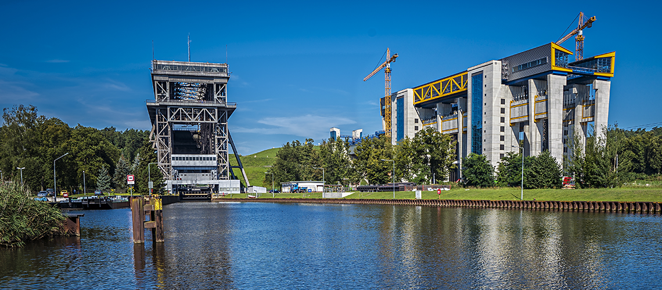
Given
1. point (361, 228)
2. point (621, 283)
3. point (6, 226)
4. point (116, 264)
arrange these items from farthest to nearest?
point (361, 228) → point (6, 226) → point (116, 264) → point (621, 283)

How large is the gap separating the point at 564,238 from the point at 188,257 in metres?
25.2

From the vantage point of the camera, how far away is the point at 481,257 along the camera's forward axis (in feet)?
89.5

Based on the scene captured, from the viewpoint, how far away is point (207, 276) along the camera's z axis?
23.4 m

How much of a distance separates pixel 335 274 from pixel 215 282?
556cm

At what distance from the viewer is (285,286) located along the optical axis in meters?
21.2

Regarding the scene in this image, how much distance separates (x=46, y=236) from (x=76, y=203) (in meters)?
47.5

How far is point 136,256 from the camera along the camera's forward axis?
95.6ft

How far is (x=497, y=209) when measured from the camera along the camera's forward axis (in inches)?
2714

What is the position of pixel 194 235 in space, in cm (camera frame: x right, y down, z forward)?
(-1097, 732, 4022)

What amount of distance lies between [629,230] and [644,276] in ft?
61.4

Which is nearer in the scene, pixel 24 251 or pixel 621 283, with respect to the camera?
pixel 621 283

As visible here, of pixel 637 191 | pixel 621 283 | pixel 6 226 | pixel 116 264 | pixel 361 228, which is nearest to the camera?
pixel 621 283

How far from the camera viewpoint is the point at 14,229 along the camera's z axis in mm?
31797

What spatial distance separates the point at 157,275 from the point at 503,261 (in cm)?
1747

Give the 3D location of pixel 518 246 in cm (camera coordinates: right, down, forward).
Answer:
(1176, 638, 3127)

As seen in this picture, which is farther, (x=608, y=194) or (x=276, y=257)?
(x=608, y=194)

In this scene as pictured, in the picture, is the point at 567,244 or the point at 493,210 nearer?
the point at 567,244

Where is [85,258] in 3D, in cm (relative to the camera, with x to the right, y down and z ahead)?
(-1398, 649, 2839)

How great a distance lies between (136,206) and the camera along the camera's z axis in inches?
1235

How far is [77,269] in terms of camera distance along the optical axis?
25.3 meters

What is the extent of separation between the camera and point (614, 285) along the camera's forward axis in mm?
20516

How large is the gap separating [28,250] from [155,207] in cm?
788
